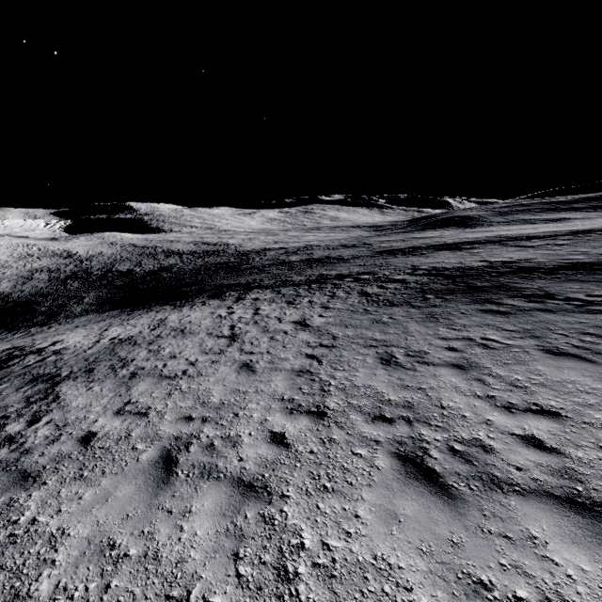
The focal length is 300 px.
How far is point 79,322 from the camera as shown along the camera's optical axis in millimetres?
35062

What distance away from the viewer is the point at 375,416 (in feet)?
19.3

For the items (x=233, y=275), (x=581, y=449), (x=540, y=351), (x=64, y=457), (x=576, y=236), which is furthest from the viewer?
(x=233, y=275)

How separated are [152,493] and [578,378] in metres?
8.38

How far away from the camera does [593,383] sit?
20.1ft

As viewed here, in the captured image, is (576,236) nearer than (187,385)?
No

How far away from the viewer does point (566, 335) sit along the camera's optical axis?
28.0 feet

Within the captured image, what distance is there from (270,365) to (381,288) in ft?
39.2

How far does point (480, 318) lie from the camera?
11.0 metres

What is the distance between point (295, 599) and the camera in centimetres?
292

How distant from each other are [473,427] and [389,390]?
6.13 ft

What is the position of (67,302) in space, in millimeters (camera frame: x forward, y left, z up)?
(50188, 38974, -235)

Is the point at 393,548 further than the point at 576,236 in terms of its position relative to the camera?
No

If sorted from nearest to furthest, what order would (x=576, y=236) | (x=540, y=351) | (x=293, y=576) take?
(x=293, y=576) → (x=540, y=351) → (x=576, y=236)

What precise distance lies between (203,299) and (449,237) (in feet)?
119

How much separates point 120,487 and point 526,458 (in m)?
6.12

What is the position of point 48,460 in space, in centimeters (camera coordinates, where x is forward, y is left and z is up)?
(566, 475, -300)

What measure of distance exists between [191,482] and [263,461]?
113 centimetres

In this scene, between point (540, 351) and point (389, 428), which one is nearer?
point (389, 428)

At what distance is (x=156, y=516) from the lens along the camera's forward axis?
4.06 m

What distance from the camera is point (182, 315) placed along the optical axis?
2131 cm

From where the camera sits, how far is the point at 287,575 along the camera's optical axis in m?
3.15

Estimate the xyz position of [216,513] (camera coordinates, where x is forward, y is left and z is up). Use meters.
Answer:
(4.02, 1.12, -2.83)
